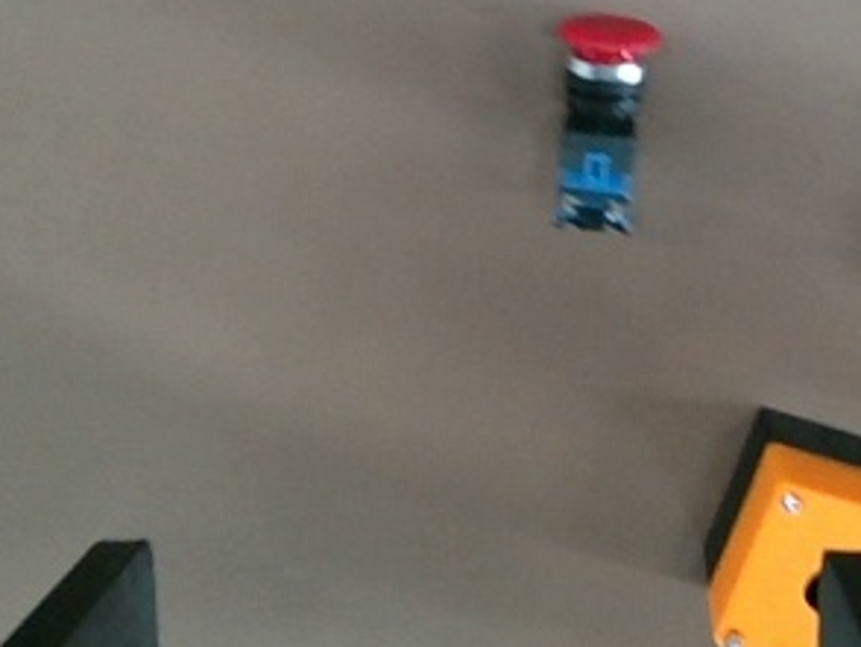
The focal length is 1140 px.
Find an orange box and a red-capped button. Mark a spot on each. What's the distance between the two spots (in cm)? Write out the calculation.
Orange box: at (815, 490), depth ≈ 43.6 cm
Red-capped button: at (595, 36), depth ≈ 41.6 cm
Offset across the image ≈ 19.2 cm
Depth offset = 43.6 − 41.6 = 2.0 cm
Total distance = √(offset across the image² + depth offset²) = √(19.2² + 2.0²) = 19.3 cm
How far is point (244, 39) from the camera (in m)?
0.450
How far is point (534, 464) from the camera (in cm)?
49.9
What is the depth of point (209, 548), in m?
0.517
